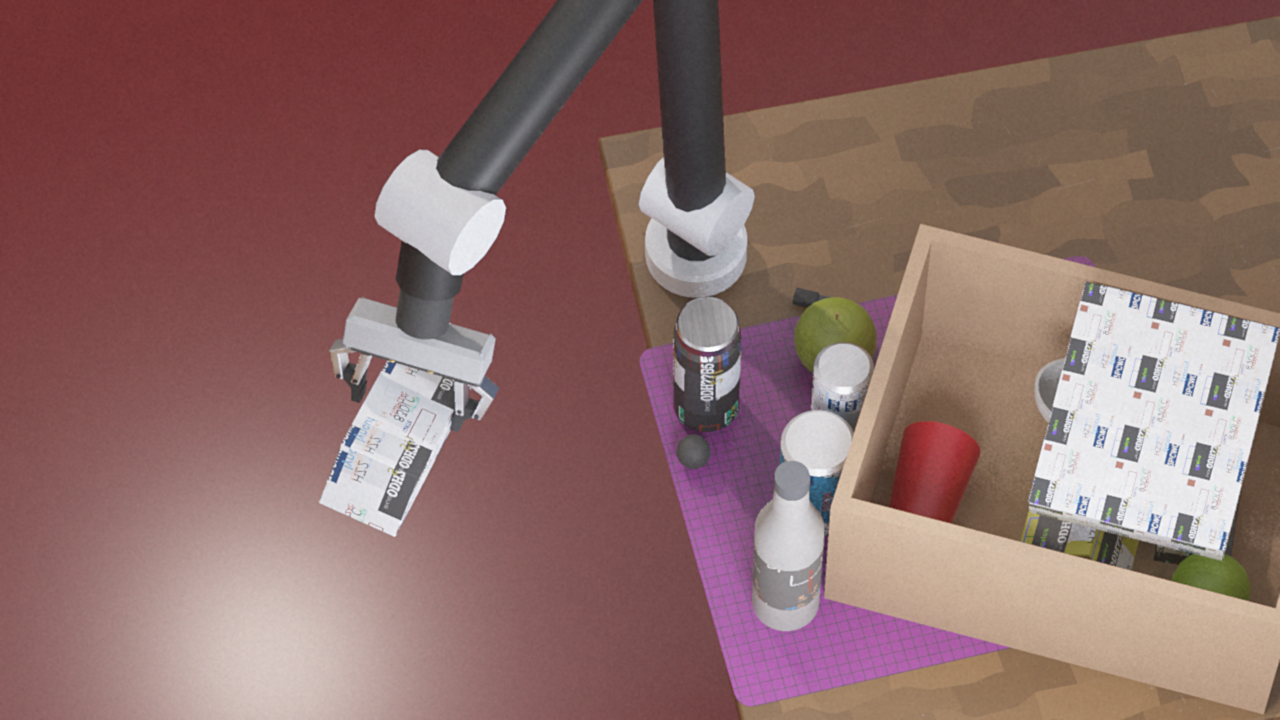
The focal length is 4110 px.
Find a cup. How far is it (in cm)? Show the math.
Location: (933, 470)
Opposite edges: (922, 516), (946, 424)
Size in pixels = √((946 − 922)² + (516 − 424)²) = 95 px
Real size ≈ 9.0 cm
Depth = focal length × real size ÷ size in pixels = 4110 × 9.0 ÷ 95 = 389.4 cm
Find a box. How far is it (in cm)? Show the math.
Location: (391, 447)
Opposite edges: (353, 424), (431, 464)
Size in pixels = √((431 − 353)² + (464 − 424)²) = 88 px
Real size ≈ 7.3 cm
Depth = focal length × real size ÷ size in pixels = 4110 × 7.3 ÷ 88 = 340.9 cm
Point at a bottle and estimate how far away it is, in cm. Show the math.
Location: (788, 552)
Opposite edges: (754, 544), (822, 547)
Size in pixels = √((822 − 754)² + (547 − 544)²) = 68 px
Real size ≈ 5.9 cm
Depth = focal length × real size ÷ size in pixels = 4110 × 5.9 ÷ 68 = 356.6 cm
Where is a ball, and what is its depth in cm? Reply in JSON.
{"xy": [693, 451], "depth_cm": 371.0}
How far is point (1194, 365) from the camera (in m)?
3.533
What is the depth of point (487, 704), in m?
4.390
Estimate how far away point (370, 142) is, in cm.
475.5
